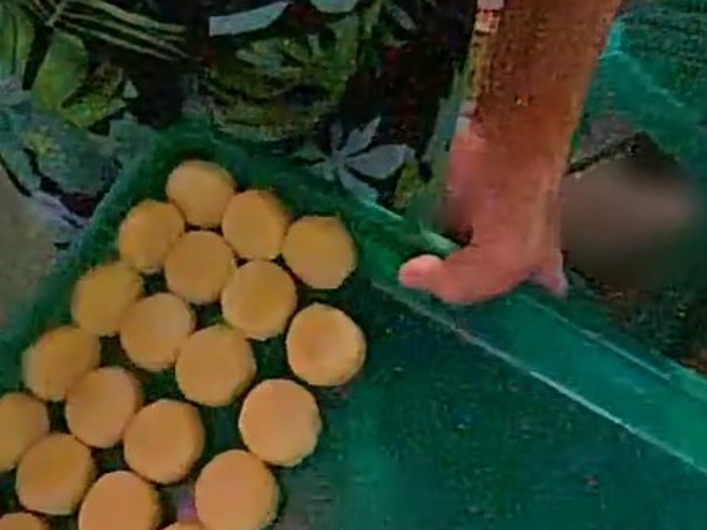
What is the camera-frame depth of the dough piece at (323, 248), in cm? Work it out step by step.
Edge pixels: (281, 253), (357, 253)
Actual size parallel to the image plane ~ 3.9 cm
Apparent size = 357 - 281 = 76 px
Focal length ~ 910 px
Distance from the camera = focal length * actual size / apparent size = 910 * 3.9 / 76 = 46.7 cm
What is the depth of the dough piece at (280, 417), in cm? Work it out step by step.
Edge pixels: (280, 378), (280, 466)
Actual size parallel to the image plane ~ 4.3 cm
Apparent size = 466 - 378 = 88 px
Distance from the camera = focal length * actual size / apparent size = 910 * 4.3 / 88 = 44.5 cm
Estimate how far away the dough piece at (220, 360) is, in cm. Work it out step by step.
Edge pixels: (173, 367), (256, 367)
Actual size parallel to the image plane ~ 4.2 cm
Apparent size = 256 - 173 = 83 px
Distance from the camera = focal length * actual size / apparent size = 910 * 4.2 / 83 = 46.0 cm
